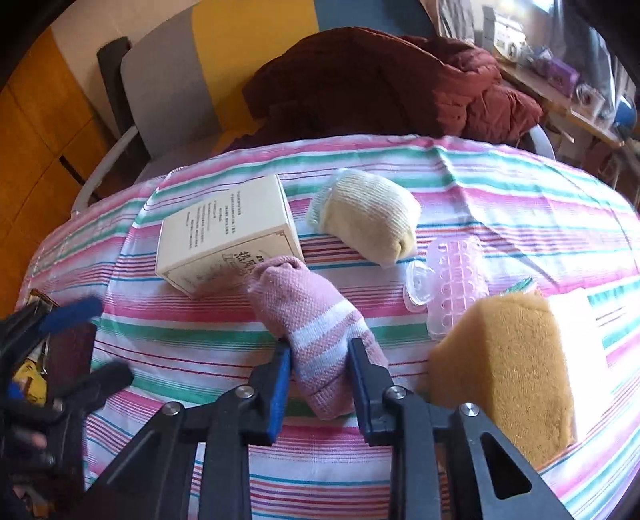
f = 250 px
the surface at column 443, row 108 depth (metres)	0.231
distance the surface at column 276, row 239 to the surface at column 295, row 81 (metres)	0.481
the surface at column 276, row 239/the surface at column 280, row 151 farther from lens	surface at column 280, row 151
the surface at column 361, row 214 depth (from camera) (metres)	0.150
